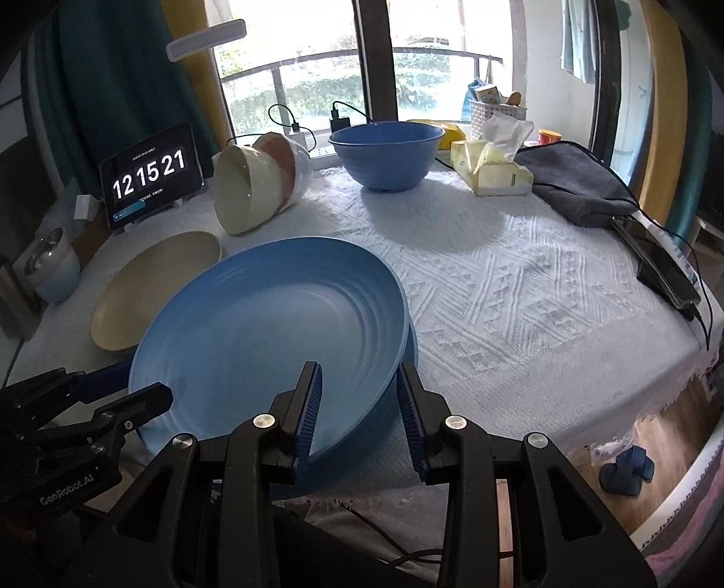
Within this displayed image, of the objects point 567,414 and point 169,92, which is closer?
point 567,414

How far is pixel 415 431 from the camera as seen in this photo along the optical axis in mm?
80

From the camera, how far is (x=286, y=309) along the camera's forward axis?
20.6 centimetres

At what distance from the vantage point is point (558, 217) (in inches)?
11.42

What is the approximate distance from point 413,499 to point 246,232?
343mm

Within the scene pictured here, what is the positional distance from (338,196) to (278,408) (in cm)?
34.9

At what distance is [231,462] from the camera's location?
0.058 metres

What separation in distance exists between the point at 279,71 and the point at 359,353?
2.082 metres

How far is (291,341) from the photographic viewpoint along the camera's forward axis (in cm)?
18.6

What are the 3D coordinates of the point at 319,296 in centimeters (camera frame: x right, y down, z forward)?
(-2.9, 0.1, 20.5)

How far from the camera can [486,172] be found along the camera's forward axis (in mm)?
317

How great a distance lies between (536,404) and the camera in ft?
0.473

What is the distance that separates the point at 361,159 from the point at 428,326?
0.229 meters

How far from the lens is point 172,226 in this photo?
404mm

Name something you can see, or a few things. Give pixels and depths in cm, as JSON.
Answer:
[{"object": "tablet", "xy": [152, 177], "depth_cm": 43.0}, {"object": "tissue box", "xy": [493, 172], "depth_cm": 31.5}, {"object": "table", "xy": [521, 290], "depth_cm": 21.5}, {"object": "blue bowl", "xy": [385, 154], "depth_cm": 30.3}]

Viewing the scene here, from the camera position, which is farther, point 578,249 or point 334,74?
point 334,74

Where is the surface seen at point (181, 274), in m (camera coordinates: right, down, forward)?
(-0.217, -0.026, 0.292)

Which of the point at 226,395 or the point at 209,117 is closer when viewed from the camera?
the point at 226,395
